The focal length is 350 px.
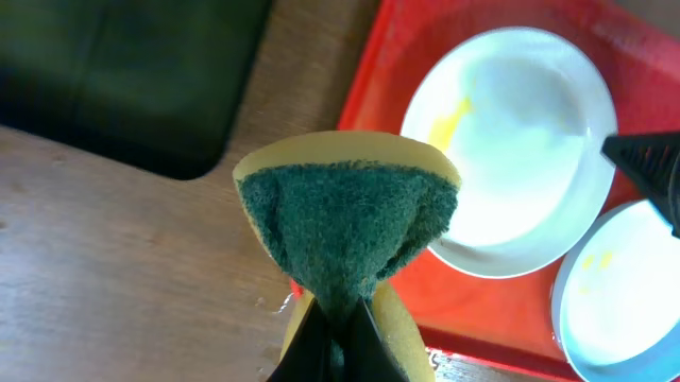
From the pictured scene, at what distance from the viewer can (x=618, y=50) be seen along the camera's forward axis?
0.292 metres

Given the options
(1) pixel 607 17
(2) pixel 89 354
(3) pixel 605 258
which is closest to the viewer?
(2) pixel 89 354

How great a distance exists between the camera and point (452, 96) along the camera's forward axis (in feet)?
0.865

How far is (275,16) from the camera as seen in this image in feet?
0.771

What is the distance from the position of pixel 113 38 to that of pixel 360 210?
0.226 m

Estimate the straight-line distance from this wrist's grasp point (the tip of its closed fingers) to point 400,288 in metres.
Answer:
0.197

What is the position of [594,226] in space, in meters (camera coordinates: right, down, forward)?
(0.224, 0.030, 0.302)

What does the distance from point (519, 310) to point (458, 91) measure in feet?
0.661

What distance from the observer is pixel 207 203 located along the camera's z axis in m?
0.242

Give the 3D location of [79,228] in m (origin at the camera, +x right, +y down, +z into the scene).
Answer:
(-0.174, 0.024, 0.227)

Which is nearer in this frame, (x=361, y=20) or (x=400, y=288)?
(x=361, y=20)

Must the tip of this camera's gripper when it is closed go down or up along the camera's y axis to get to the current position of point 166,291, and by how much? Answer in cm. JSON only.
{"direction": "down", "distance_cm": 3.7}

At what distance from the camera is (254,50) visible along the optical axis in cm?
23.3

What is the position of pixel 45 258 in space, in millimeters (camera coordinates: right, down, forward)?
(-195, 44, 225)

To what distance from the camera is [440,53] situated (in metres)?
0.261

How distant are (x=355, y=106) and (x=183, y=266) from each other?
0.555 feet

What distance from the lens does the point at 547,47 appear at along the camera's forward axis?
26.5 cm

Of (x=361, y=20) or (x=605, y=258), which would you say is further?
(x=605, y=258)

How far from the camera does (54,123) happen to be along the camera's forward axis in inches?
8.44

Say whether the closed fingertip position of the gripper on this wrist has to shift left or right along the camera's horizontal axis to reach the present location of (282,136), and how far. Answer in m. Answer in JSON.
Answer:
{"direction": "left", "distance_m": 0.041}

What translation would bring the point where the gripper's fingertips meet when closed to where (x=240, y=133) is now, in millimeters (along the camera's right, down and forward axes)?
(-69, -75, 145)

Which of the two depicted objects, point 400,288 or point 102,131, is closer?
point 102,131

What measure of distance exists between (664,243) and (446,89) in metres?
0.272

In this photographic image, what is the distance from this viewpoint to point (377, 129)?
10.19 inches

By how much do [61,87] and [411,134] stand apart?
0.233 metres

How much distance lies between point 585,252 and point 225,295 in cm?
31.4

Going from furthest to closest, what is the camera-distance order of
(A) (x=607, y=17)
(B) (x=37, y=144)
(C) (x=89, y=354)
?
(A) (x=607, y=17), (C) (x=89, y=354), (B) (x=37, y=144)
